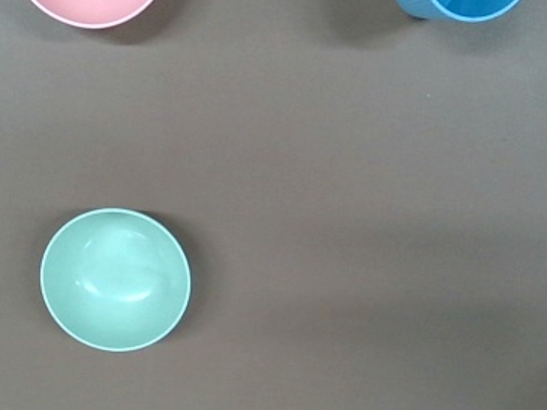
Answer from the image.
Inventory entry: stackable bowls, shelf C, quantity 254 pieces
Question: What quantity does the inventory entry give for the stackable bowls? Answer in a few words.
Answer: 254 pieces

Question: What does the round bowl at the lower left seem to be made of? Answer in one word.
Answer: Plastic

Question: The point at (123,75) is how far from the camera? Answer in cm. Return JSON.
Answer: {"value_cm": 52.5}

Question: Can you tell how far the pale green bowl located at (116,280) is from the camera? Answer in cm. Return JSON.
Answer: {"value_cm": 55.8}

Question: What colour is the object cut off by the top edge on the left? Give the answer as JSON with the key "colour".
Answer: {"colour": "pink"}

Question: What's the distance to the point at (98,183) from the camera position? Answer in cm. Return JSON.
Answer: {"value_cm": 54.2}

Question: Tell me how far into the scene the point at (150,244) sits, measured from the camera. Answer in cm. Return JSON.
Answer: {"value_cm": 55.4}

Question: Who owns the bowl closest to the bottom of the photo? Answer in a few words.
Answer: Can't tell from the photo.

